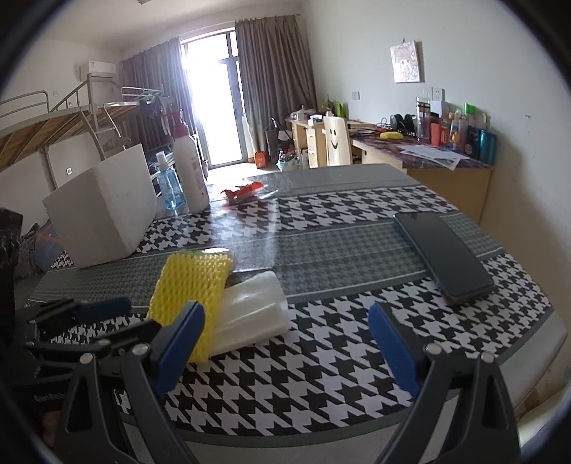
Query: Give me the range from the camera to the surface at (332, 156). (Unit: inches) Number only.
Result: 47.0
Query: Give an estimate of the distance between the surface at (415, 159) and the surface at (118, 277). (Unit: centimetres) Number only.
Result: 78.8
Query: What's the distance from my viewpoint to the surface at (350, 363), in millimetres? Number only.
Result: 139
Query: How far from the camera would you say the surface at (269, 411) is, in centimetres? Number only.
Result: 11.6
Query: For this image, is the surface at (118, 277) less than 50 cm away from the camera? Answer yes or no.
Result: yes
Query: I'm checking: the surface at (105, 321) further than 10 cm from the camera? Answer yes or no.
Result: yes
